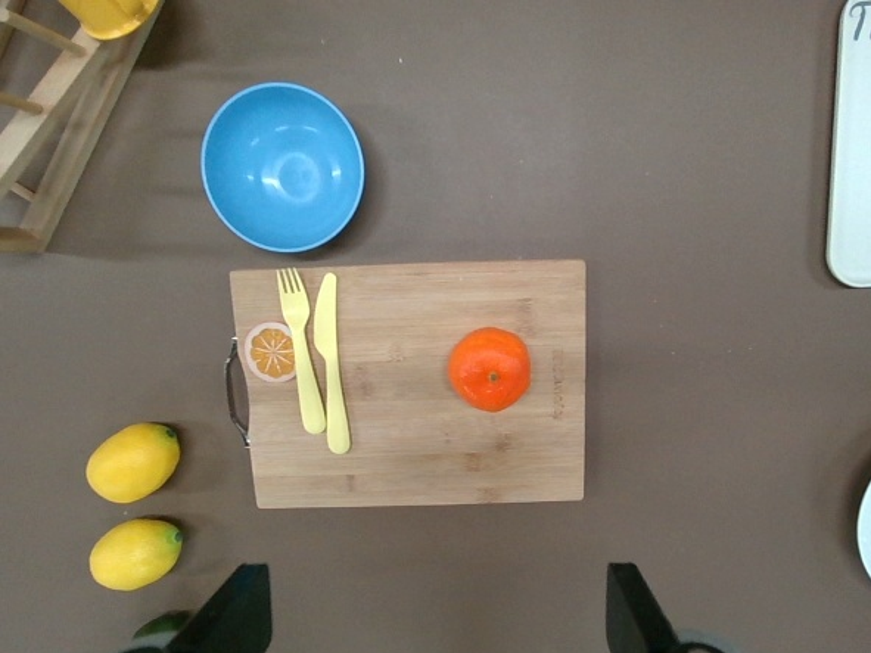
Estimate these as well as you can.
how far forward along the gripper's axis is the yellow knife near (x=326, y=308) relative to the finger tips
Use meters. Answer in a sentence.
The fingertips would come level with the yellow knife near (x=326, y=308) after a forward move of 0.37 m.

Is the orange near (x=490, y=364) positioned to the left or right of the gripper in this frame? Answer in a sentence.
Measured against the claw, the orange near (x=490, y=364) lies right.

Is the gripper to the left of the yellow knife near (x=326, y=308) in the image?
Nope.

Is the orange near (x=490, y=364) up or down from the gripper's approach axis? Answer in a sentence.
For pointing at the orange near (x=490, y=364), the required vertical shift in the tool frame is up.

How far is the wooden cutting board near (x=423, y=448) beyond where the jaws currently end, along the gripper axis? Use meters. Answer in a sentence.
Along the tool axis, the wooden cutting board near (x=423, y=448) sits beyond the tool tip by 0.39 m.

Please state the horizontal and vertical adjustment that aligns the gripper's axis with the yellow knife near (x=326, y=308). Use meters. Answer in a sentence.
The in-plane displacement from the gripper axis to the yellow knife near (x=326, y=308) amounts to 0.13 m left and 0.08 m up.

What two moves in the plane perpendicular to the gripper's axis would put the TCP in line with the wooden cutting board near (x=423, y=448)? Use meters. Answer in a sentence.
To line the gripper up with the wooden cutting board near (x=423, y=448) in its own frame, it should move 0.04 m left and 0.06 m down.

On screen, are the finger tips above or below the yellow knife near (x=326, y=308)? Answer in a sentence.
The finger tips appear below the yellow knife near (x=326, y=308) in the photo.

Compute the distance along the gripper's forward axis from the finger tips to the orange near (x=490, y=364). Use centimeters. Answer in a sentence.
Depth-wise, along the approach, the orange near (x=490, y=364) lies in front of the fingers by 33 cm.

